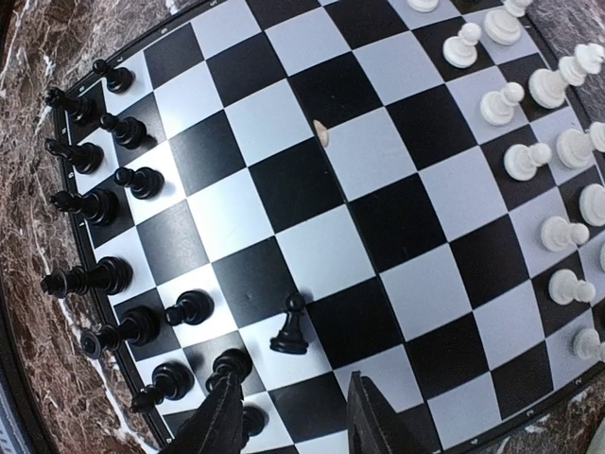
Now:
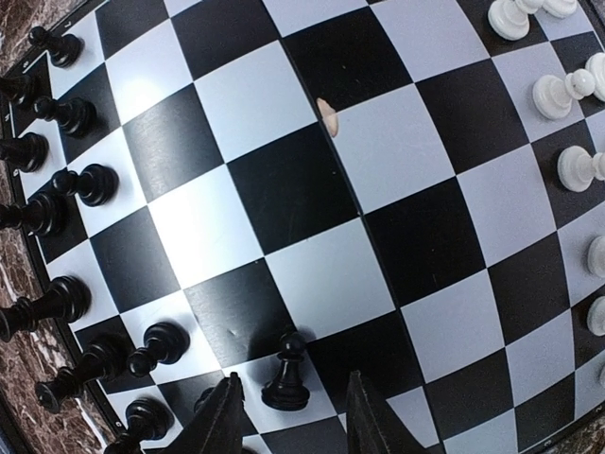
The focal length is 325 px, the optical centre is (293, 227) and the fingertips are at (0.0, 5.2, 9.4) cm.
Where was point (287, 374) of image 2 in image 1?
[291, 323]
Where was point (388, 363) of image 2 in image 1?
[373, 322]
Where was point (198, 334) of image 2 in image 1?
[221, 299]
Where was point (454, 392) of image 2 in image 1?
[431, 352]
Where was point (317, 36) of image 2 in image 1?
[313, 75]
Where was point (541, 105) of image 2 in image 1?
[486, 115]
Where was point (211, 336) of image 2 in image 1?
[231, 300]
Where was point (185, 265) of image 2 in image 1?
[213, 244]
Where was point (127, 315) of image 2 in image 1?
[162, 287]
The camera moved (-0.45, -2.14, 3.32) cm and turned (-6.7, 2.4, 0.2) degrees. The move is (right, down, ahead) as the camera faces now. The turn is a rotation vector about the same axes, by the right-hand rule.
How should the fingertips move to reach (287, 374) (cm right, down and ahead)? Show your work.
Same point in image 1: (291, 323)
Lens distortion: small
Corrected for the turn = (291, 323) rotated by (6.7, -2.4, -0.2) degrees = (278, 283)
Parallax in y = 283 - 374 = -91 px
Pixels from centre = 283 - 227 = 56 px
Depth = (focal length × move down - pixels from centre × move ahead) / parallax = (325 × (-2.14) - 56 × 3.32) / (-91) = (-695.5 - 185.92) / (-91) = -881.42 / (-91) = 9.7 cm
Right of the camera ≈ -0.2 cm
Down from the camera ≈ 4.7 cm
Offset = (right, down, depth) - fingertips = (-0.2, 4.7, 9.7) - (0.0, 5.2, 9.4) = (-0.2, -0.5, 0.3) cm
Would the fingertips close on that exact spot? maybe
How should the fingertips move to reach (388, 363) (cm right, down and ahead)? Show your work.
Same point in image 1: (373, 322)
Lens distortion: too large to triangulate
Depth ≈ 9.8 cm
Right of the camera ≈ 3.2 cm
Down from the camera ≈ 4.5 cm
Offset = (right, down, depth) - fingertips = (3.2, 4.5, 9.8) - (0.0, 5.2, 9.4) = (3.2, -0.7, 0.4) cm
Would the fingertips close on that exact spot? maybe
